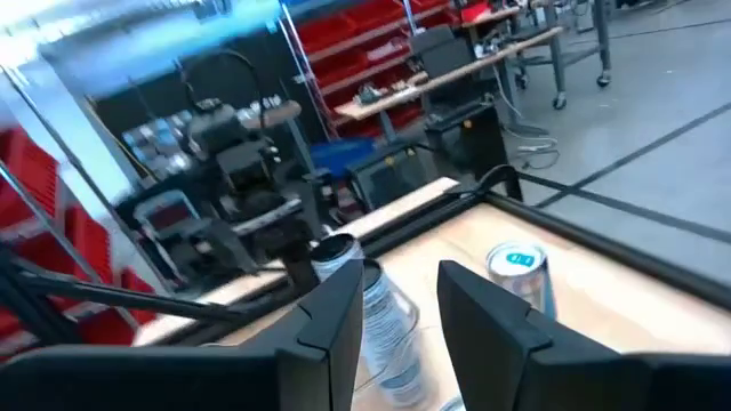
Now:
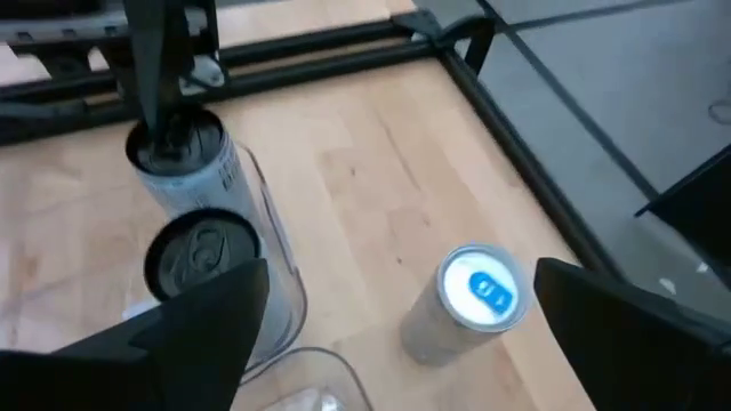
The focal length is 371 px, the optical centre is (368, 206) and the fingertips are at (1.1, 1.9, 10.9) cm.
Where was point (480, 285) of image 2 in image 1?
[512, 258]
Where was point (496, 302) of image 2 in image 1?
[526, 262]
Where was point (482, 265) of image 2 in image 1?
[511, 250]
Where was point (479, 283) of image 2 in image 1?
[511, 258]
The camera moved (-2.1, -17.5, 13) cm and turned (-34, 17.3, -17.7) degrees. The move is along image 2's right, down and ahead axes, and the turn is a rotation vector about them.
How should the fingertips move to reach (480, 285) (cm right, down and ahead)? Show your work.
Match in image 1: (512, 258)
Lens distortion: small
With the camera's turn undone = (512, 258) rotated by (34, -17.3, 17.7) degrees = (410, 58)
Disparity in y = 58 − 285 = -227 px
Pixels from centre = 58 − 206 = -148 px
Depth = (focal length × move down − pixels from centre × move ahead) ÷ disparity = (371 × (-17.5) − (-148) × 13) ÷ (-227) = (-6492.5 − (-1924)) ÷ (-227) = -4568.5 ÷ (-227) = 20.1 cm
Right of the camera = (x − centre x) × depth ÷ focal length = (480 − 368) × 20.1 ÷ 371 = 6.1 cm
Down from the camera = (y − centre y) × depth ÷ focal length = (285 − 206) × 20.1 ÷ 371 = 4.3 cm
Offset = (right, down, depth) − fingertips = (6.1, 4.3, 20.1) − (1.1, 1.9, 10.9) = (5.0, 2.4, 9.2) cm
Would closing now pinch that exact spot? no
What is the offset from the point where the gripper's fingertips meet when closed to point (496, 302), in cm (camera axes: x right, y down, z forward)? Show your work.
Match in image 1: (526, 262)
Lens distortion: small
With the camera's turn undone = (526, 262) rotated by (34, -17.3, 17.7) degrees = (421, 66)
Disparity in y = 66 − 302 = -236 px
Pixels from centre = 66 − 206 = -140 px
Depth = (focal length × move down − pixels from centre × move ahead) ÷ disparity = (371 × (-17.5) − (-140) × 13) ÷ (-236) = (-6492.5 − (-1820)) ÷ (-236) = -4672.5 ÷ (-236) = 19.8 cm
Right of the camera = (x − centre x) × depth ÷ focal length = (496 − 368) × 19.8 ÷ 371 = 6.8 cm
Down from the camera = (y − centre y) × depth ÷ focal length = (302 − 206) × 19.8 ÷ 371 = 5.1 cm
Offset = (right, down, depth) − fingertips = (6.8, 5.1, 19.8) − (1.1, 1.9, 10.9) = (5.7, 3.2, 8.9) cm
Would closing now pinch that exact spot? no
